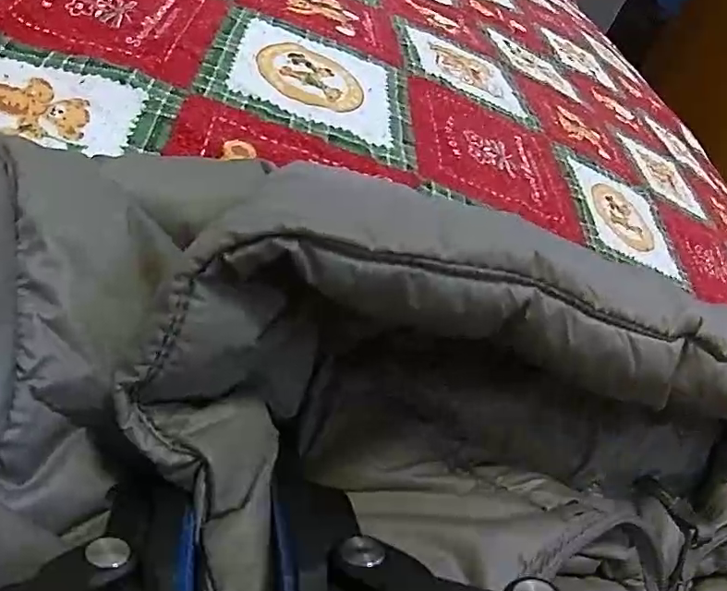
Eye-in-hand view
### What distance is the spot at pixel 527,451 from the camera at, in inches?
5.0in

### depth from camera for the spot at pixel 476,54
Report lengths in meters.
0.366m

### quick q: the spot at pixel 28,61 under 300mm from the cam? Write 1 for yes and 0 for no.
1

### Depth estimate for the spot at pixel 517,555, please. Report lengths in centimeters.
11.5cm

